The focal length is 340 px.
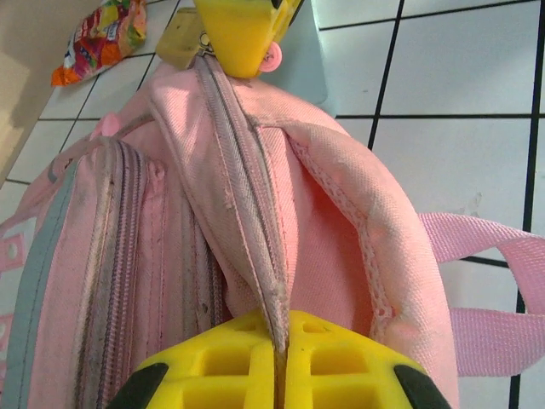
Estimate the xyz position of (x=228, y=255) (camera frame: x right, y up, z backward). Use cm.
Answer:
(-1.2, -1.4, -9.5)

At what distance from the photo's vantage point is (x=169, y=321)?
10.6 centimetres

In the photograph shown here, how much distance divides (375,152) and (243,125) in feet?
0.541

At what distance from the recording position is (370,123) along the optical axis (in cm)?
26.2

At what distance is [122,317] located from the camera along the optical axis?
4.14 inches

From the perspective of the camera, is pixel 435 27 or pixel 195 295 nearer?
pixel 195 295

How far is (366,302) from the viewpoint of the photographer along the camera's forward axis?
4.06 inches

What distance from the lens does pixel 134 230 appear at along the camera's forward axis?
11.7 centimetres

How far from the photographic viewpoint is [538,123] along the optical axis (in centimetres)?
21.1

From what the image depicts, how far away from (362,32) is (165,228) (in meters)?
0.270

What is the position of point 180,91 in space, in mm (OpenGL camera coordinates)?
(-35, 44, -130)

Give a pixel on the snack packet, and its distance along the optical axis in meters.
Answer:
(98, 38), 0.440 meters

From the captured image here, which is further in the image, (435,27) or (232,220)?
(435,27)

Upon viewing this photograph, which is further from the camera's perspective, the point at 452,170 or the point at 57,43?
the point at 57,43

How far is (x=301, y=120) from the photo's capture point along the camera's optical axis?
0.122 m

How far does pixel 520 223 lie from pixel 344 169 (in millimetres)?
156

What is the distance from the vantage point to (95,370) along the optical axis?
0.099m

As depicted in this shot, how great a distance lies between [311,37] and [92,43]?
0.320 meters
